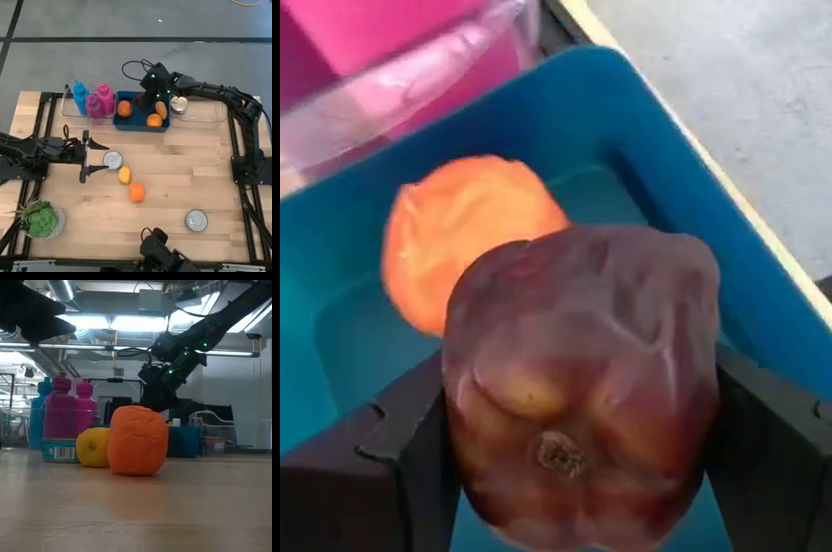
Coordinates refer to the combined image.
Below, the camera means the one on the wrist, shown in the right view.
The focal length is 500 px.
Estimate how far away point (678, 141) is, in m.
0.168
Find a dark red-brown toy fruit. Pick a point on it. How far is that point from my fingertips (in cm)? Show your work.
Where the fingertips would meet: at (583, 356), depth ≈ 10.9 cm
Dark red-brown toy fruit: at (576, 353), depth ≈ 7.3 cm
Forward = object depth − fingertip depth = 7.3 − 10.9 = -3.6 cm
Right of the fingertips ≈ -0.5 cm
Down from the fingertips ≈ -0.7 cm
Straight-line distance = √(forward² + right² + down²) = √((-3.6)² + (-0.5)² + (-0.7)²) = 3.7 cm
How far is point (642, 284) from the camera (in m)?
0.080
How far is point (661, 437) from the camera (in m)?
0.072
